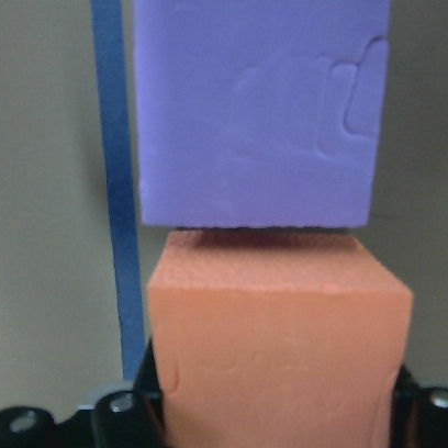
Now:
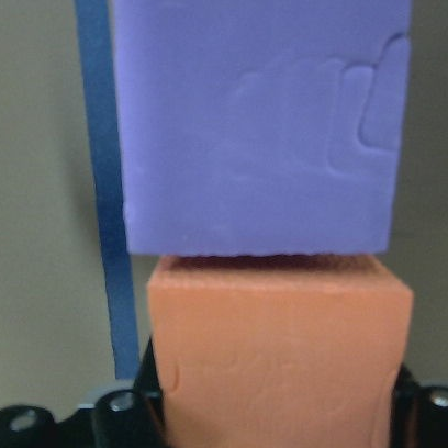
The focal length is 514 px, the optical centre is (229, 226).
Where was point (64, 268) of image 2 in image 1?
[76, 244]
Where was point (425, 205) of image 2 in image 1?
[407, 191]
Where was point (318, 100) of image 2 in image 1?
[309, 92]
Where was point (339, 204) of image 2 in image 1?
[326, 183]
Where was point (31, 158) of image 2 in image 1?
[47, 142]
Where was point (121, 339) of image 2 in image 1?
[127, 311]
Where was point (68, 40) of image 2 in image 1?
[84, 34]
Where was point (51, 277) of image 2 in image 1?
[63, 252]
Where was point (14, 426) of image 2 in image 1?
on the gripper
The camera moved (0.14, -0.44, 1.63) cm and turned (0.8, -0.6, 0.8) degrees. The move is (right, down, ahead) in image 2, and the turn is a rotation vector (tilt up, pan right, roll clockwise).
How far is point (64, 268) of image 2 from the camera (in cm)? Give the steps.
Match in image 1: (76, 244)
Lens distortion: small
Without the rotation = (76, 244) rotated by (-0.8, 0.6, -0.8) degrees = (82, 253)
Shift in x = 82 - 64 = 18 px
Pixels from centre = 82 - 229 = -147 px
Depth = (focal length * move right - pixels from centre * move ahead) / shift = (514 * 0.14 - (-147) * 1.63) / 18 = (71.96 - (-239.61)) / 18 = 311.57 / 18 = 17.3 cm
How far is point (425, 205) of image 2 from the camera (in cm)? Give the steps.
Match in image 1: (407, 191)
Lens distortion: small
Without the rotation = (407, 191) rotated by (-0.8, 0.6, -0.8) degrees = (412, 196)
Shift in x = 412 - 425 = -13 px
Pixels from centre = 412 - 229 = 183 px
Depth = (focal length * move right - pixels from centre * move ahead) / shift = (514 * 0.14 - 183 * 1.63) / (-13) = (71.96 - 298.29) / (-13) = -226.33 / (-13) = 17.4 cm
